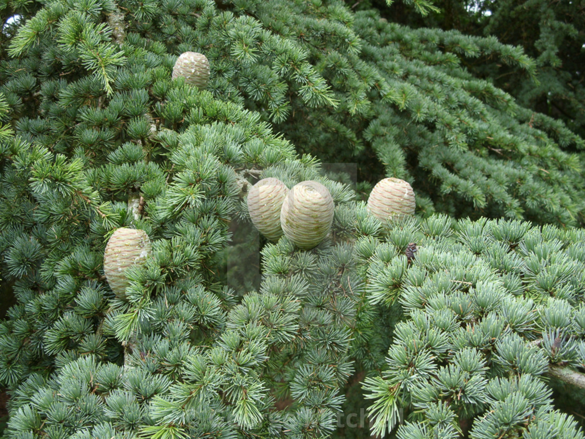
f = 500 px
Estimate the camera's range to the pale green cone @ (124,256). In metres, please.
The z-distance from the camera to the pale green cone @ (124,256) is 0.600 m.
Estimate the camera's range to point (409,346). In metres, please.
The z-distance from the camera to point (409,346) is 0.472 m.
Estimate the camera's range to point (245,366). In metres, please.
The z-distance from the camera to point (245,366) is 0.502 m.
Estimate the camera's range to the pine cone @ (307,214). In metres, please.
The z-distance from the camera to the pine cone @ (307,214) is 0.572 m.
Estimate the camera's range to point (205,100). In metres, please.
The z-distance from the camera to point (205,100) is 0.773 m.
